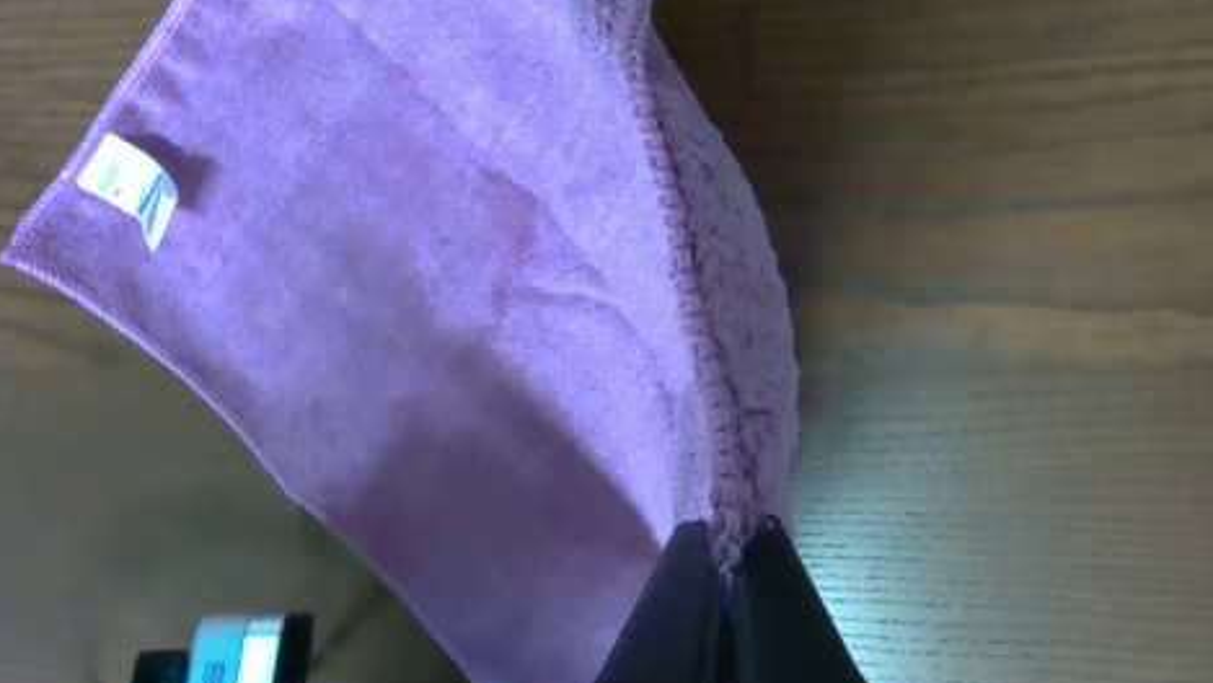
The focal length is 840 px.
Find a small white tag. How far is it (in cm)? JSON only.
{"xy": [125, 177], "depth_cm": 29.0}
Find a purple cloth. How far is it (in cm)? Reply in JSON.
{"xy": [456, 285], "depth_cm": 26.7}
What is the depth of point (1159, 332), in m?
0.232
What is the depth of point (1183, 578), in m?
0.242
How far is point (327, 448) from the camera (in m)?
0.291
